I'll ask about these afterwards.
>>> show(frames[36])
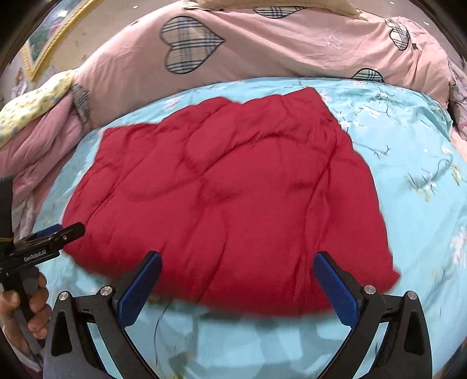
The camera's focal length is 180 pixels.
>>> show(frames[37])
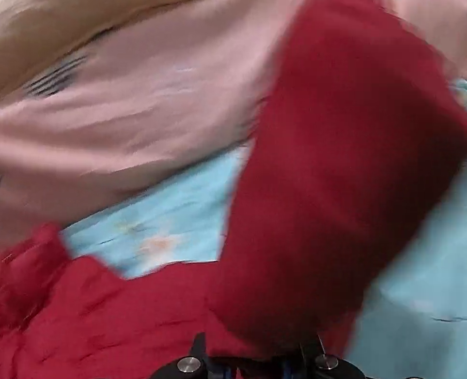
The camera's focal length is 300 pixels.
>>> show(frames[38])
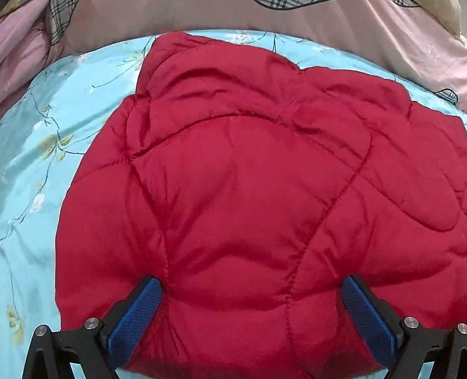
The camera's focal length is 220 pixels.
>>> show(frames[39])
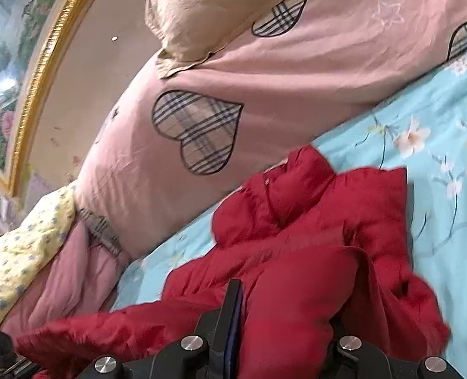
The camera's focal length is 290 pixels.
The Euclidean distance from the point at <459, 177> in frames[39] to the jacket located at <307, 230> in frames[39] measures 209 mm.
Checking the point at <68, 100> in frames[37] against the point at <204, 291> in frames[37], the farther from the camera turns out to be the point at <68, 100> in frames[37].
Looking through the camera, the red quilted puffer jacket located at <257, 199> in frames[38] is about 106 mm away.
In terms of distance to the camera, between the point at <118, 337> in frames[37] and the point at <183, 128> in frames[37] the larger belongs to the point at <183, 128> in frames[37].
